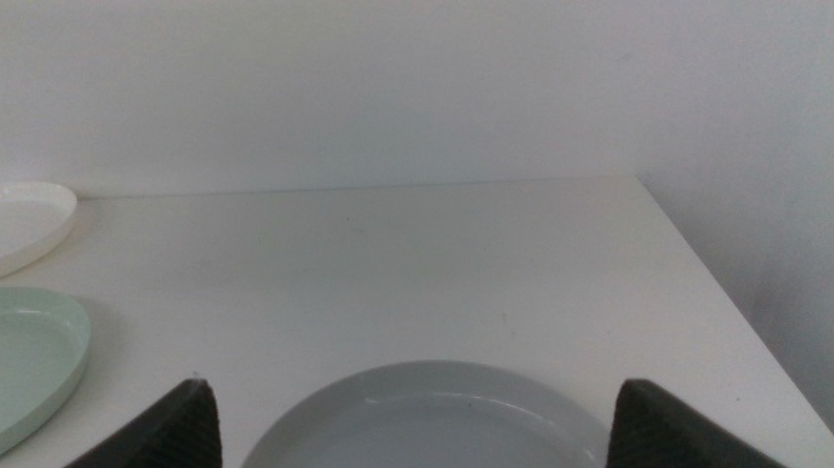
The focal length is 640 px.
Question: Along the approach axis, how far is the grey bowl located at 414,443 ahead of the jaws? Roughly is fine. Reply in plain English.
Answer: Approx. 185 mm.

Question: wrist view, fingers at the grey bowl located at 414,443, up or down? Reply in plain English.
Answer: Down, in its own frame.

